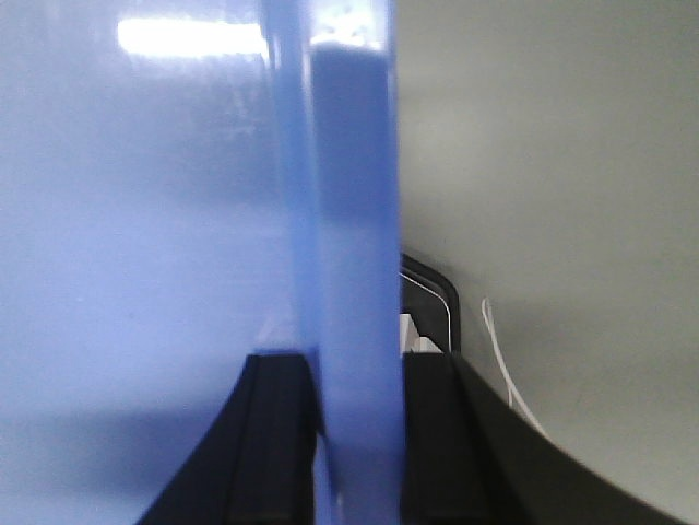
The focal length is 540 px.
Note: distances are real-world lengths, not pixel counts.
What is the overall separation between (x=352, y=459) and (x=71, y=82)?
0.102 meters

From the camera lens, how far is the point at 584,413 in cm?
100.6

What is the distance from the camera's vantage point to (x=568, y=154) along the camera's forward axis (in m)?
0.960

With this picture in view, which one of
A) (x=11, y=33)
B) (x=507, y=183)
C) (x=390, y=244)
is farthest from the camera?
(x=507, y=183)

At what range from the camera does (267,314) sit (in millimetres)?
137

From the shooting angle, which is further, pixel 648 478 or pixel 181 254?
pixel 648 478

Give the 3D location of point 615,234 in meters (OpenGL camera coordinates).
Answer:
(0.469, 0.018, -0.958)

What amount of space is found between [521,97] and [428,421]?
3.139 feet

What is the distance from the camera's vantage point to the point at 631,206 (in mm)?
968

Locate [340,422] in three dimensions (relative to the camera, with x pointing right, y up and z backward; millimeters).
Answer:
(-2, -34, -103)

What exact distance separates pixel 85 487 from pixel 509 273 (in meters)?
0.884

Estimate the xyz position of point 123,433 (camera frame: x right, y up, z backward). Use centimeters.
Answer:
(-6.1, -5.1, -14.7)

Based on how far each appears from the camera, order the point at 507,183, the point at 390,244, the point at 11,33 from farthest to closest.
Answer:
1. the point at 507,183
2. the point at 11,33
3. the point at 390,244

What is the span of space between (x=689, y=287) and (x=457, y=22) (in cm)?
67.8

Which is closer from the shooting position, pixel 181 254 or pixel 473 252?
pixel 181 254

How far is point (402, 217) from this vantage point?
1.193 meters

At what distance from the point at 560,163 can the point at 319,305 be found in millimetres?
947

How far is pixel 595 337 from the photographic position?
0.958m

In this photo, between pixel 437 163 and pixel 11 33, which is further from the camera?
pixel 437 163

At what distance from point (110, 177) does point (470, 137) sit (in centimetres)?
92.6

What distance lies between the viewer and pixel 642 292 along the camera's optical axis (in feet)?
3.184

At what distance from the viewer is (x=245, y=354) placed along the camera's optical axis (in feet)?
0.462

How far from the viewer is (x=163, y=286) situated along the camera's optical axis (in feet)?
0.444
